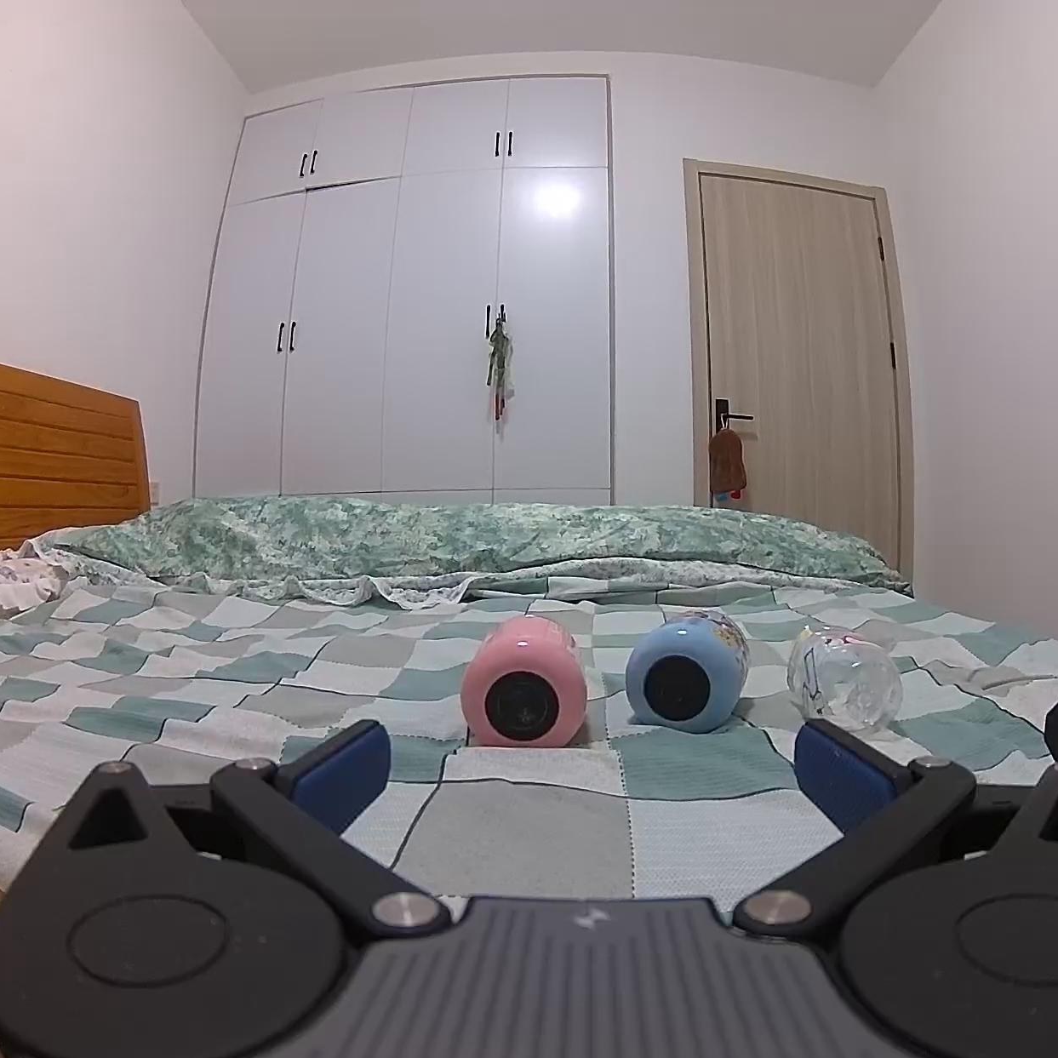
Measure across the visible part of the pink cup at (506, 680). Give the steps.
True span ≈ 7.6 cm
Endpoints: (463, 680), (584, 680)
Span in the image = 584 - 463 = 121 px
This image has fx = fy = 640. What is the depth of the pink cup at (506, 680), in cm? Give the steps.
Distance from the camera = focal length · true span / span in the image = 640 · 7.6 / 121 = 40.2 cm
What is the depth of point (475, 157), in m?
2.167
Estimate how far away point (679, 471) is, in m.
2.297
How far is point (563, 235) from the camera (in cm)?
221.2
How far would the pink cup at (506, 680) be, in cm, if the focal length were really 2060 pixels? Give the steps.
Distance from the camera = focal length · true span / span in the image = 2060 · 7.6 / 121 = 129.4 cm
